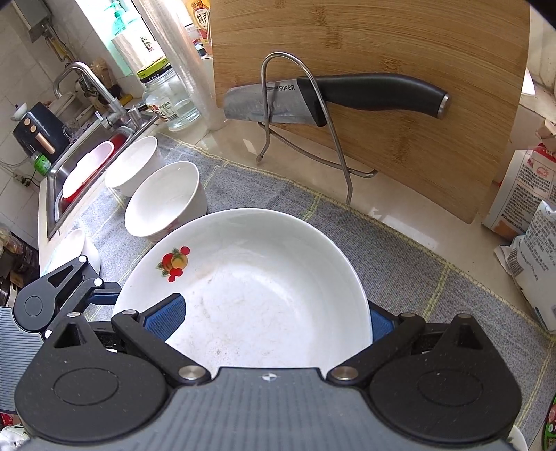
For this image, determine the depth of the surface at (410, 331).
7.3 centimeters.
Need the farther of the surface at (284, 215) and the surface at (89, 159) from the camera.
The surface at (89, 159).
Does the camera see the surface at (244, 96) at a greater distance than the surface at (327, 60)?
Yes.
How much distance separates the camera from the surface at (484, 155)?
11.7 centimeters.
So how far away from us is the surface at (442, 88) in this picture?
11.9 centimeters.
